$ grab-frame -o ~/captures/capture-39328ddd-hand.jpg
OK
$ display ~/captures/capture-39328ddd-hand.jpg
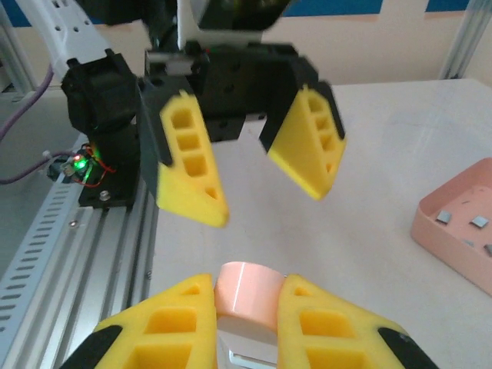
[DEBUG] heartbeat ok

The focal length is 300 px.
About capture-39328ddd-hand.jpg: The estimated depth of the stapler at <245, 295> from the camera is 8 centimeters.
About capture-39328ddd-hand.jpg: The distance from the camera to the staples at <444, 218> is 36 centimeters.
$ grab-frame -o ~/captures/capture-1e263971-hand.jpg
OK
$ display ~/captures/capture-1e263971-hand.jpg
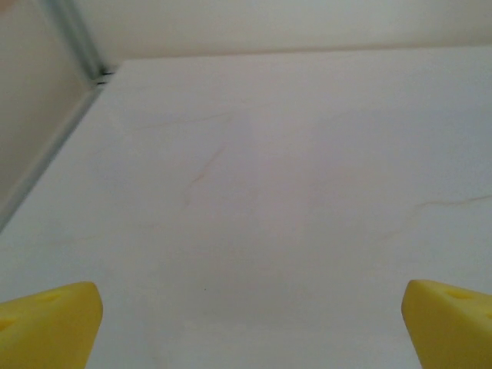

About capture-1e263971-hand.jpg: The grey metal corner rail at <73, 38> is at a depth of 49 centimeters.
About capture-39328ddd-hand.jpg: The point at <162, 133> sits 14 centimeters from the camera.
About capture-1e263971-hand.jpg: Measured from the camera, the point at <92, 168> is 35 centimeters away.
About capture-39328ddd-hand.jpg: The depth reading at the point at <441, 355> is 25 centimeters.
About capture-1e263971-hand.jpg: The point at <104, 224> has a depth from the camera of 30 centimeters.
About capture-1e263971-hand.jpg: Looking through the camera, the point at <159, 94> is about 44 centimeters away.
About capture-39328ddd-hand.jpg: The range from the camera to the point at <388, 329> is 6 centimeters.
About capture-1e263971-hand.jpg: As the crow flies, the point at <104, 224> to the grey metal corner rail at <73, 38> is 36 centimeters.
